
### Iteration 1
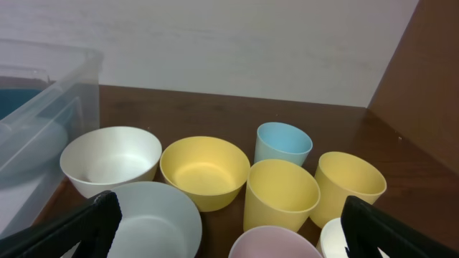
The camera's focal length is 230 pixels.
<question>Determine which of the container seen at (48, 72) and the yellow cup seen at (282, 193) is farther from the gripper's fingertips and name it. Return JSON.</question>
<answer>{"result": "container"}</answer>
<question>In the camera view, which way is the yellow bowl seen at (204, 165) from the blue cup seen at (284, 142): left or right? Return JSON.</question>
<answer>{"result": "left"}</answer>
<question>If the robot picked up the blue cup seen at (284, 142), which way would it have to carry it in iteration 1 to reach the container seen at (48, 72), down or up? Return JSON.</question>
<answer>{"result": "up"}</answer>
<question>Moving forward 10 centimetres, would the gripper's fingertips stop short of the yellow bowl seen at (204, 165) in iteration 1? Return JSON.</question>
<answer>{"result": true}</answer>

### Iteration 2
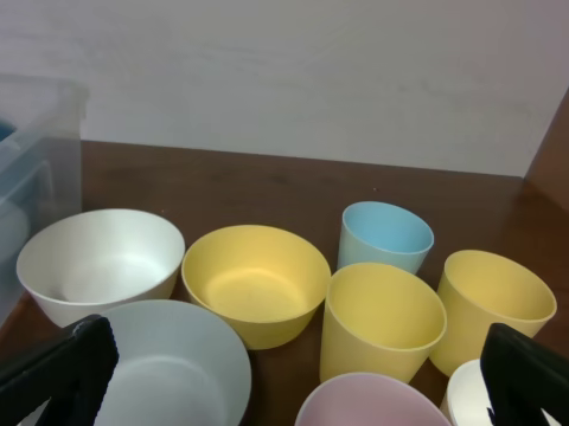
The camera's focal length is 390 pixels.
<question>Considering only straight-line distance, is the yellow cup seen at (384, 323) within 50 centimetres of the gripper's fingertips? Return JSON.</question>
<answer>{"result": true}</answer>
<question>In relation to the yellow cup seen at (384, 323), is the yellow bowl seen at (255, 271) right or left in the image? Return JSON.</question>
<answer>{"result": "left"}</answer>
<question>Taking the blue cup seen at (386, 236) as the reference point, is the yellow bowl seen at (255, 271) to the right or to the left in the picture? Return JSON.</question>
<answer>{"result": "left"}</answer>
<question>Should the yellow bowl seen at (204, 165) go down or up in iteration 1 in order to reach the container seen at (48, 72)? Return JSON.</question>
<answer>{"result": "up"}</answer>
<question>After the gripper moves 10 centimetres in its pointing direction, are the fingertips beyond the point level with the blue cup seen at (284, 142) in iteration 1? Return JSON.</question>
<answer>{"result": false}</answer>
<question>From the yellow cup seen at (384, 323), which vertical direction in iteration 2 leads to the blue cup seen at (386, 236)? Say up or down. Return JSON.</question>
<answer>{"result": "up"}</answer>
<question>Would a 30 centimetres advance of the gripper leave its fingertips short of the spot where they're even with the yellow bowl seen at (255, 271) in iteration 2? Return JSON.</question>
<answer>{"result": false}</answer>
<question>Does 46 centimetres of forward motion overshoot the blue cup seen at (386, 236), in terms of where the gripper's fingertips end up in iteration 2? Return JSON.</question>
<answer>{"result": true}</answer>
